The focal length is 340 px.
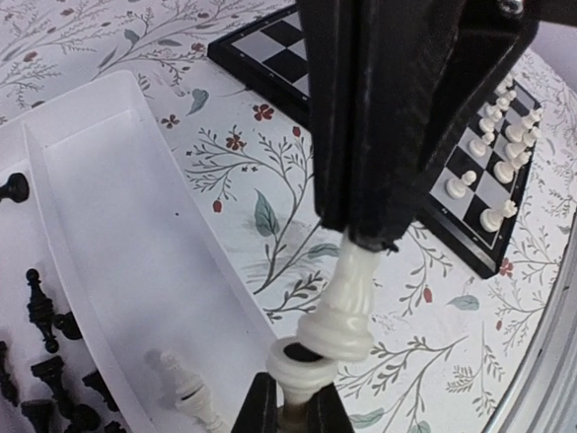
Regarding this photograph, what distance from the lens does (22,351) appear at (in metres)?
0.139

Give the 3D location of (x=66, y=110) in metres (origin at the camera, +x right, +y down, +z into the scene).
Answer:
(-0.148, -0.070, 0.183)

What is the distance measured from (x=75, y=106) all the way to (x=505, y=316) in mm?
342

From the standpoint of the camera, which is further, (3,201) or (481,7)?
(3,201)

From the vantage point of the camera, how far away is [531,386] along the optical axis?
0.192 m

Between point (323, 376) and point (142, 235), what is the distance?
0.150 metres

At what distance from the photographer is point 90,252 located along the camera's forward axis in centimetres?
17.3

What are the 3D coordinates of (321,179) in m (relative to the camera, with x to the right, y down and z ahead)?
(0.006, -0.007, 0.064)

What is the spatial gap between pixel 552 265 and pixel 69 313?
375mm

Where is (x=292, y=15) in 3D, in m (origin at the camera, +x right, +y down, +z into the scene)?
(0.003, -0.190, 0.279)

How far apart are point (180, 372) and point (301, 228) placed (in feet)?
0.364

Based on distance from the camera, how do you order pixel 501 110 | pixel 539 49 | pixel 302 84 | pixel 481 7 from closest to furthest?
1. pixel 481 7
2. pixel 302 84
3. pixel 501 110
4. pixel 539 49

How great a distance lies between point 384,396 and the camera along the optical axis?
174 millimetres

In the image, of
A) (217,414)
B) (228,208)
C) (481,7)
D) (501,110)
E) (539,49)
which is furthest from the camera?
(539,49)

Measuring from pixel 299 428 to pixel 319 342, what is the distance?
0.068 feet

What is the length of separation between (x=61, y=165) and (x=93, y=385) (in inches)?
5.60

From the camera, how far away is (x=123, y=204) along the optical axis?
18.9cm

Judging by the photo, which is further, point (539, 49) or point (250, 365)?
point (539, 49)

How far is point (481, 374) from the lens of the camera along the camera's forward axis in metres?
0.190

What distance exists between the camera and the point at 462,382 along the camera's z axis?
0.608ft

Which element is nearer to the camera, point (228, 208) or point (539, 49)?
point (228, 208)

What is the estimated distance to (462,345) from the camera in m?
0.196

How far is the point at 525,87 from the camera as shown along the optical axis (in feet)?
1.203
